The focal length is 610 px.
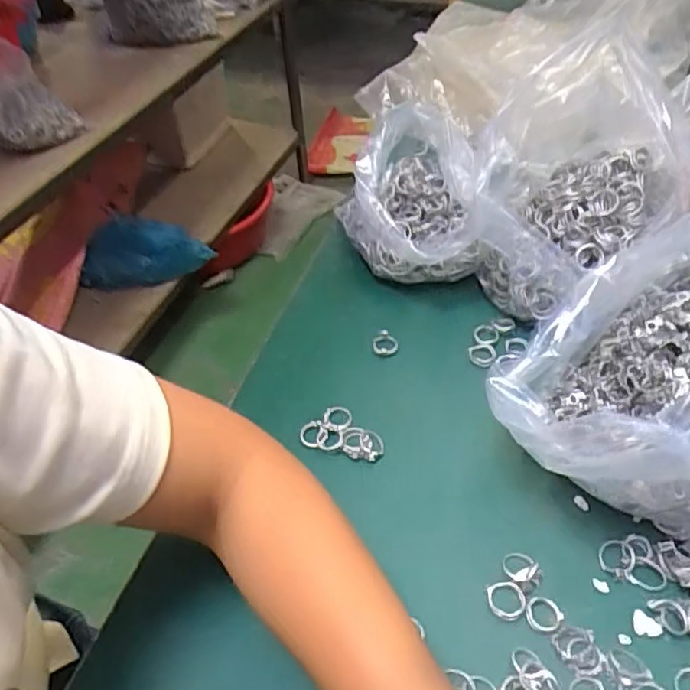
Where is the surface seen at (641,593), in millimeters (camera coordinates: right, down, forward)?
(177, 149, 362)

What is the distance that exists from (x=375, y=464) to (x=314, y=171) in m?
1.60

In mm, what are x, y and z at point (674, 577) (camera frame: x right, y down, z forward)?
(198, 140, 365)

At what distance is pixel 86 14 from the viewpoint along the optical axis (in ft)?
4.60

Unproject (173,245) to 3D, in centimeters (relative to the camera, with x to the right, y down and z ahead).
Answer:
(-36.2, -21.0, 127.7)

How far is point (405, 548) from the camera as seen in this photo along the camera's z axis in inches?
15.21

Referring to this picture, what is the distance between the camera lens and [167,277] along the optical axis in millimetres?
1267

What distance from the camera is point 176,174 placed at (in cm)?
155.6

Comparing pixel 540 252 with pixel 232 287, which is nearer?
pixel 540 252

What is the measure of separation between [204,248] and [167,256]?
0.08 m

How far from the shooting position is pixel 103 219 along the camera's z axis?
1328mm

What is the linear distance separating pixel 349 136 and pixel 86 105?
35.16 inches

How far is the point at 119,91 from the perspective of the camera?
1.17 metres

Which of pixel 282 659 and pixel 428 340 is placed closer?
pixel 282 659

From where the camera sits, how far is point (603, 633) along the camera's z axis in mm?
349

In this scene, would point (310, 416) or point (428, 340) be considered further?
point (428, 340)

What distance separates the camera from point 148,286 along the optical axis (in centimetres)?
128.0

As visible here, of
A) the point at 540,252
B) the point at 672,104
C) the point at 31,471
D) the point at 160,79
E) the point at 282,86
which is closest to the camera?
the point at 31,471

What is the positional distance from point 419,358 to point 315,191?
1.40 metres

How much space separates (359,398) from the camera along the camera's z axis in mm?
472

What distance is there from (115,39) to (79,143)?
0.54 meters

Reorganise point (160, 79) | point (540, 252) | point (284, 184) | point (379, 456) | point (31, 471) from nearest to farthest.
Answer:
point (31, 471), point (379, 456), point (540, 252), point (160, 79), point (284, 184)

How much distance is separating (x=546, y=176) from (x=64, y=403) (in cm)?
43.4
